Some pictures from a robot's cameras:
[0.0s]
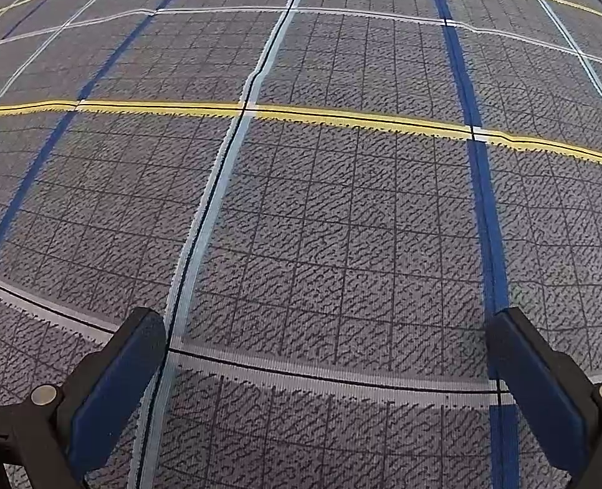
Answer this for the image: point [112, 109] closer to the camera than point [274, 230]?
No
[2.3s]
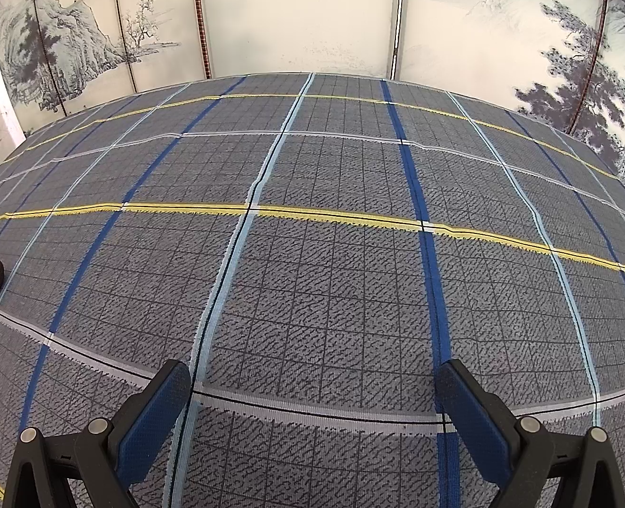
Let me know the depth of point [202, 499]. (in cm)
Around 7.4 centimeters
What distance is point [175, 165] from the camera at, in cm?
Around 21.4 centimeters
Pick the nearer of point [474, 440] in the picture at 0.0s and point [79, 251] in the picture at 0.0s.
Point [474, 440] in the picture at 0.0s
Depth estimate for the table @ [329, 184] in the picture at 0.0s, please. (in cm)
Around 14.3 centimeters
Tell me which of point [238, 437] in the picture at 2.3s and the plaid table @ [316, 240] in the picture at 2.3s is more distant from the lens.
The plaid table @ [316, 240] in the picture at 2.3s
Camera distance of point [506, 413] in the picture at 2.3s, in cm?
Around 6.1 centimeters
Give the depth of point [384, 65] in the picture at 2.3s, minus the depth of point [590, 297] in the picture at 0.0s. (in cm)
50.1 centimeters
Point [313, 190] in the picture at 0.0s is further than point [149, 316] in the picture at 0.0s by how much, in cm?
Around 3.8 centimeters
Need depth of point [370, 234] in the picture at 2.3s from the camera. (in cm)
Around 16.0 centimeters
